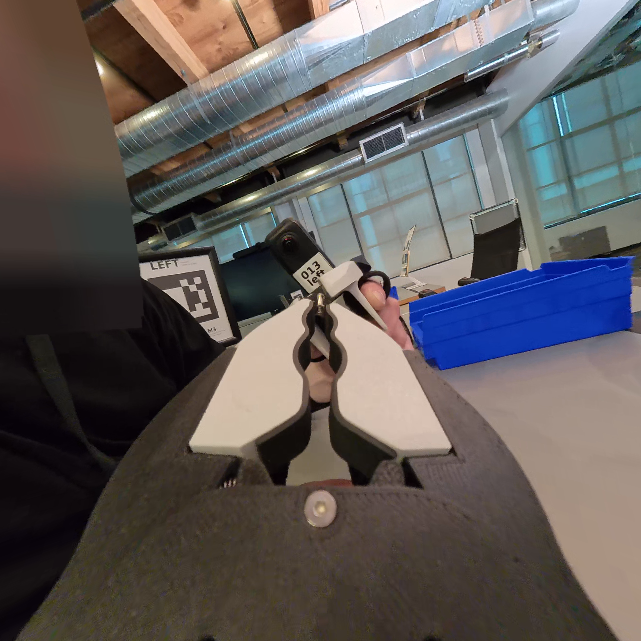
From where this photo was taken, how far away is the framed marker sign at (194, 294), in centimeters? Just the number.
79.2
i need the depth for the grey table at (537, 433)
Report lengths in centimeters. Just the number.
25.0
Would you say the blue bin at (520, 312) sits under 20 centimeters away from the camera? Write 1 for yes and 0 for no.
0
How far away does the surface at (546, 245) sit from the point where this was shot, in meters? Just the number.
4.403
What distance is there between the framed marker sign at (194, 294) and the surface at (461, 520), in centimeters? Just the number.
85.0
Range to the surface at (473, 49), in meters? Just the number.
2.708
